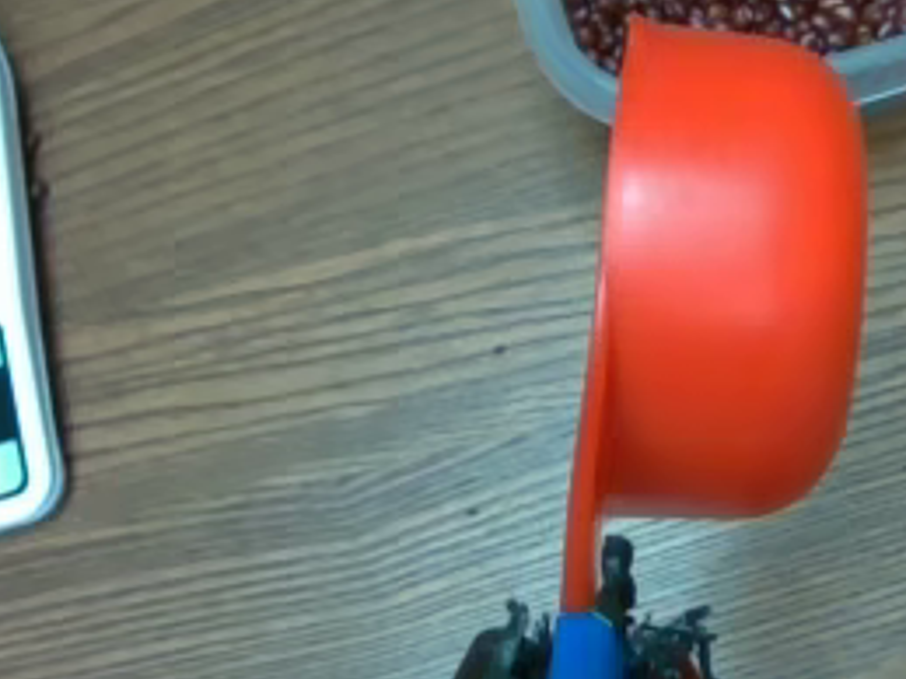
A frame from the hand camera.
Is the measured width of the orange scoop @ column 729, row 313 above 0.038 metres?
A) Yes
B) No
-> B
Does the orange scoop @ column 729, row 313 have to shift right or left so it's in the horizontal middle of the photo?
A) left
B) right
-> A
